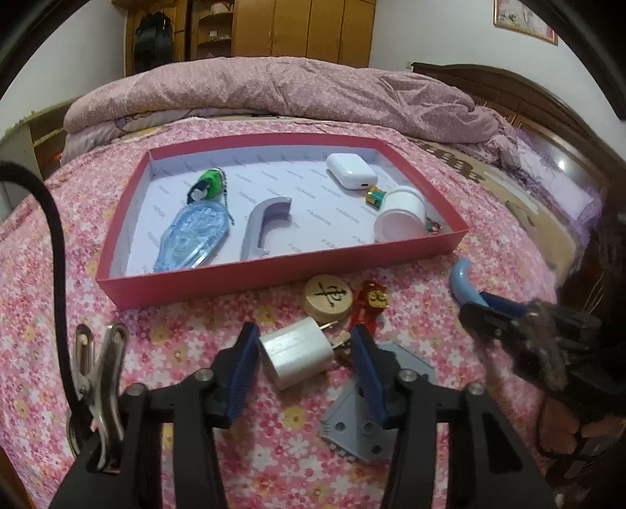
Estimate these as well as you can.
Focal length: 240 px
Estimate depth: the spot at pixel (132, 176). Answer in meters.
0.157 m

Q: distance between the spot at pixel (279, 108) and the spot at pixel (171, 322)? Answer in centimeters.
64.9 cm

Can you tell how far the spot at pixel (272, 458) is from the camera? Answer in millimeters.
89 mm

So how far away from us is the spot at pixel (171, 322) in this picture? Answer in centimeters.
12.3 cm

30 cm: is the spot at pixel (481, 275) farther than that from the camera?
no

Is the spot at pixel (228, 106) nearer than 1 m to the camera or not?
yes

